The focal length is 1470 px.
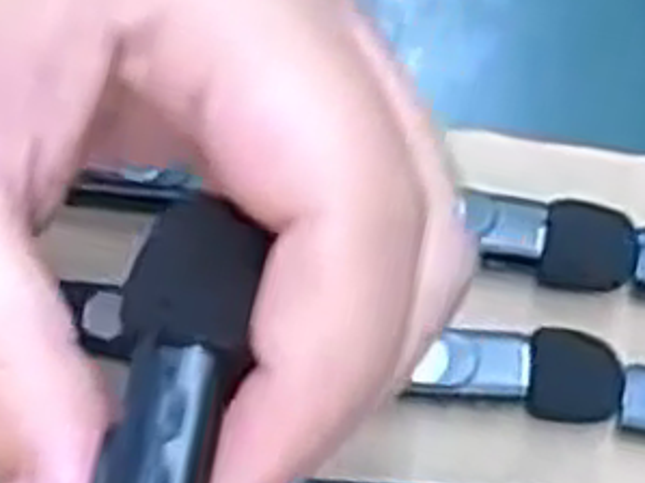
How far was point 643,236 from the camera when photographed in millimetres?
321

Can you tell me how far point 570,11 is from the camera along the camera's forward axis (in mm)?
363

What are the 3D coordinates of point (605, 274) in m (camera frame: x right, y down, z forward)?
(0.062, 0.007, 0.321)

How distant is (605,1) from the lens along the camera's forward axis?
363 millimetres

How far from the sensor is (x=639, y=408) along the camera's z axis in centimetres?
31.1

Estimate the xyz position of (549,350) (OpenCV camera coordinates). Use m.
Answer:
(0.048, 0.023, 0.312)

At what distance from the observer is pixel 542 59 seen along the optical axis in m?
0.358

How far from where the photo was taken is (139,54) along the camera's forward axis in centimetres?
17.7

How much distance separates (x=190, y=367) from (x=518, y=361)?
148 millimetres

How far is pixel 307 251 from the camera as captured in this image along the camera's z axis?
16.4cm

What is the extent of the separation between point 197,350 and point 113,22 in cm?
4.0

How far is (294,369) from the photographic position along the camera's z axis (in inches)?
6.61

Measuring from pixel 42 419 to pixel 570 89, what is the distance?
0.692 feet

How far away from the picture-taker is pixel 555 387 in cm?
31.1

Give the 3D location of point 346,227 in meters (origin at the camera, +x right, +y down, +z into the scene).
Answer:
(0.003, -0.002, 0.163)
